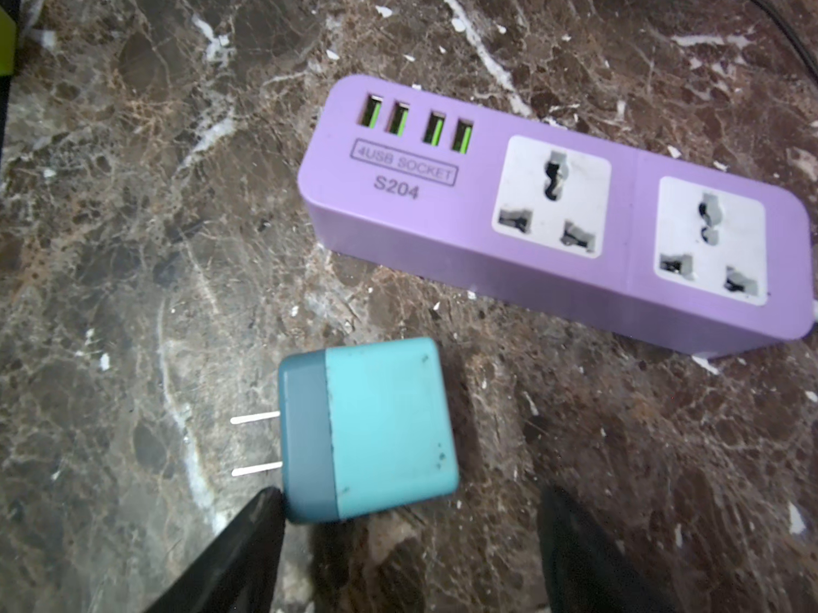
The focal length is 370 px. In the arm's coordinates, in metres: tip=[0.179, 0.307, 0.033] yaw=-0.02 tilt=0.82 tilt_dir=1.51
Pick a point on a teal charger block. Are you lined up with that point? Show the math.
Teal charger block: at (366, 429)
Where the gripper would land if it went straight down: (410, 504)
Error right in the image: about -0.012 m
Error up in the image: about 0.017 m
Image right, in the arm's axes = (cos(yaw), sin(yaw)) = (cos(-0.02), sin(-0.02)) = (1.000, -0.020)
Image up, in the arm's axes = (-sin(yaw), cos(yaw)) = (0.020, 1.000)
Move = error right * image right + error up * image up = -0.012 * (1.000, -0.020) + 0.017 * (0.020, 1.000) = (-0.012, 0.017) m
Target = tip + move = (0.179, 0.307) + (-0.012, 0.017) = (0.167, 0.324) m
Distance to move = sqrt((-0.012)^2 + 0.017^2) = 0.021 m
Lined up (within 0.02 m)? 0.021 >= 0.02, so no
